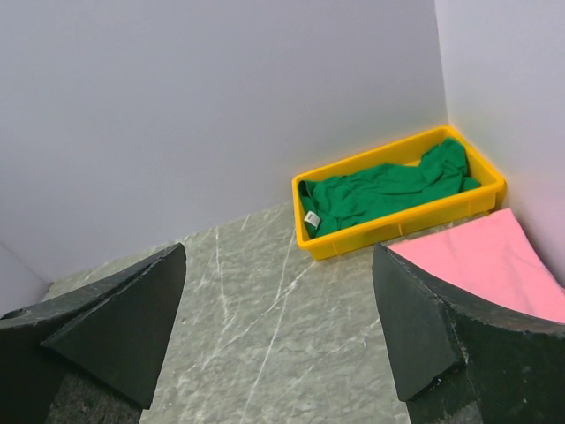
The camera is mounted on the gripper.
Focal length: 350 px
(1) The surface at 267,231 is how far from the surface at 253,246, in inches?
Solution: 1.9 in
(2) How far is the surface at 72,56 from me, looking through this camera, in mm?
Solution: Looks like 665 mm.
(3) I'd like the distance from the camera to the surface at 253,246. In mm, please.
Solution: That's 787 mm.
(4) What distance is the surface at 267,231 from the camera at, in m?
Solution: 0.810 m.
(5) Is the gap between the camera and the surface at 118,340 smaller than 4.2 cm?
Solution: No
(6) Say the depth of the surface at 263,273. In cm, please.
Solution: I'd say 70.9 cm.
